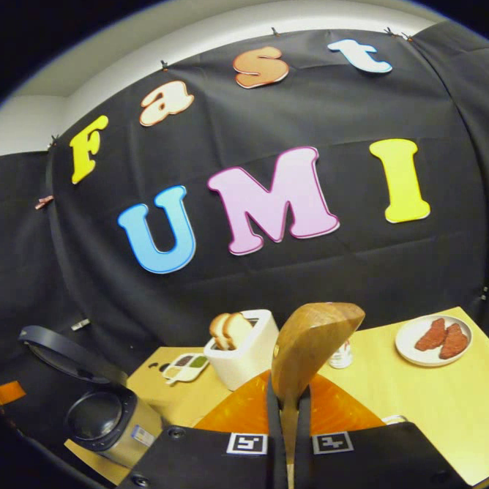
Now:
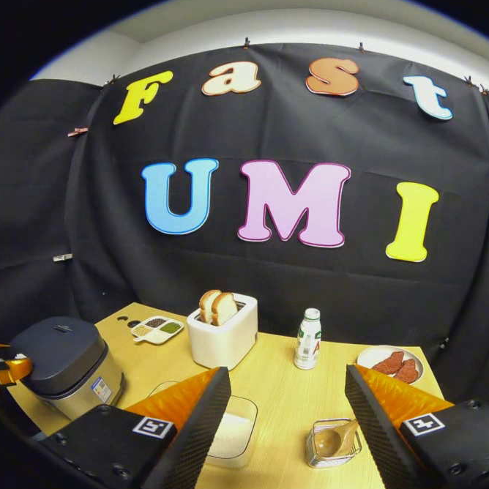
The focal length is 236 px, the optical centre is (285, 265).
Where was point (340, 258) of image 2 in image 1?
[342, 241]
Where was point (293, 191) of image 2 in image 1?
[267, 189]
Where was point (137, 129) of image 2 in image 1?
[97, 182]
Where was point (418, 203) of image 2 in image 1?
[399, 159]
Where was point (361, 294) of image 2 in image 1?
[379, 272]
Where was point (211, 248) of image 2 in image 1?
[211, 273]
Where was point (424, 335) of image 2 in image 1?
[459, 292]
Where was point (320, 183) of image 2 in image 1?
[291, 172]
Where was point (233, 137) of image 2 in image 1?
[189, 158]
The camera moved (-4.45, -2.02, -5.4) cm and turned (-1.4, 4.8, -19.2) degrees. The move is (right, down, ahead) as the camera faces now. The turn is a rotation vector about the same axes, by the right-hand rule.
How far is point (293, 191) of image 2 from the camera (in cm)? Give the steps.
In image 1: (267, 189)
Lens distortion: too large to triangulate
Depth ~ 72.4 cm
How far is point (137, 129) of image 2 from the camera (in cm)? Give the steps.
In image 1: (97, 182)
Lens distortion: too large to triangulate
Depth ~ 67.7 cm
